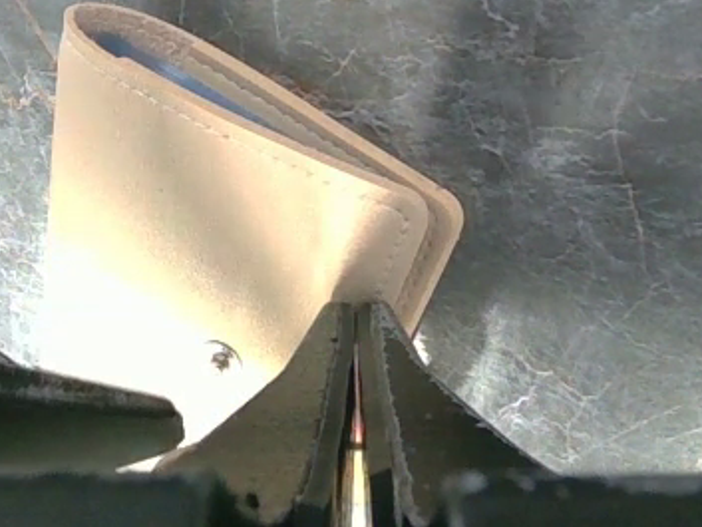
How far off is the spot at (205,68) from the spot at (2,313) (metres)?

Roughly 0.129 m in a straight line.

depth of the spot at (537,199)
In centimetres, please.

13.2 cm, roughly.

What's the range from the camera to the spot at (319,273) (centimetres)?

About 14.7 cm.

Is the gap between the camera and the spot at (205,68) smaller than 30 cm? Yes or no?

Yes.

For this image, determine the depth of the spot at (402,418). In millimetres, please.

92 mm from the camera.

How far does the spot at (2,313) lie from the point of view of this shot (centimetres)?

Depth: 24.5 cm.

